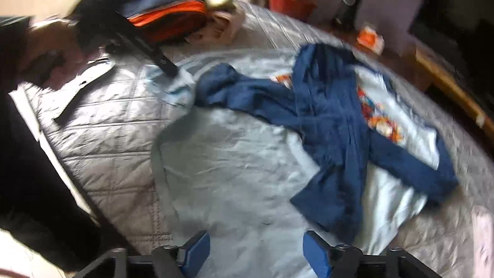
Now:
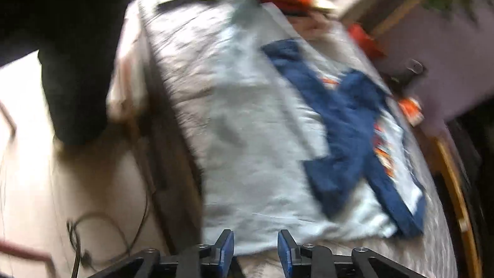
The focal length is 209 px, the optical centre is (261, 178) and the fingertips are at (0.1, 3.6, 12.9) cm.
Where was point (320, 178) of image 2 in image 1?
[319, 208]
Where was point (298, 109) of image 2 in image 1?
[260, 136]
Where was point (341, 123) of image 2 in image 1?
[318, 119]
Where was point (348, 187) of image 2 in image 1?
[357, 198]
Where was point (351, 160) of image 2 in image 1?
[347, 158]
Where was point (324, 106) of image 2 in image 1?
[289, 114]
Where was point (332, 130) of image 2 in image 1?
[312, 137]
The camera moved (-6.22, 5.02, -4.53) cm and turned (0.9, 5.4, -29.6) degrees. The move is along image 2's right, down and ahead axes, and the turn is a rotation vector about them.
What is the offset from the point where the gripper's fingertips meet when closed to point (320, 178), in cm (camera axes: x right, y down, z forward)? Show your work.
Match in image 1: (319, 208)
Lens distortion: small
Corrected for the turn = (319, 208) rotated by (-0.9, -5.4, 29.6) degrees = (277, 230)
Parallax in y = 230 - 178 = 52 px
Pixels from centre = 230 - 178 = 52 px
Depth = (focal length * move down - pixels from centre * move ahead) / parallax = (209 * 5.02 - 52 * (-4.53)) / 52 = (1049.18 - (-235.56)) / 52 = 1284.74 / 52 = 24.7 cm
Right of the camera ≈ 7.2 cm
Down from the camera ≈ 0.0 cm
From the fingertips = (right, down, depth) - fingertips = (7.2, 0.0, 24.7) - (0.1, 3.6, 12.9) = (7.1, -3.6, 11.8) cm
Between the fingers? no
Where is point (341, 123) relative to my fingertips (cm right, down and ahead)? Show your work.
Match in image 1: (318, 119)
Lens distortion: too large to triangulate
Depth ≈ 31.3 cm
Right of the camera ≈ 13.0 cm
Down from the camera ≈ -8.9 cm
From the fingertips = (right, down, depth) - fingertips = (13.0, -8.9, 31.3) - (0.1, 3.6, 12.9) = (12.9, -12.5, 18.4) cm
Between the fingers? no
